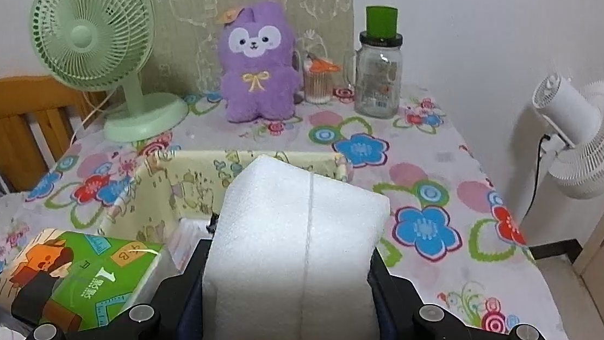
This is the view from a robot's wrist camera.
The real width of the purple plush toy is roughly 0.120 m.
